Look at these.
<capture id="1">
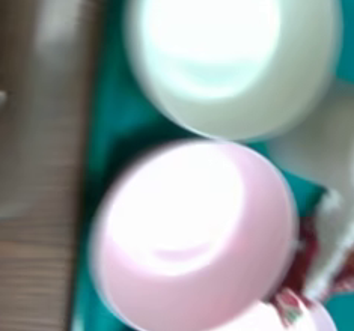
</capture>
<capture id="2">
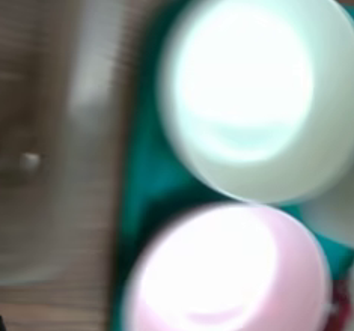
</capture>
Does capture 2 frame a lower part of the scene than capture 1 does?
No
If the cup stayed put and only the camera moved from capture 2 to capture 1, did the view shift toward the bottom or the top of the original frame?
The bottom
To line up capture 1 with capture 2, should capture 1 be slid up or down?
Down
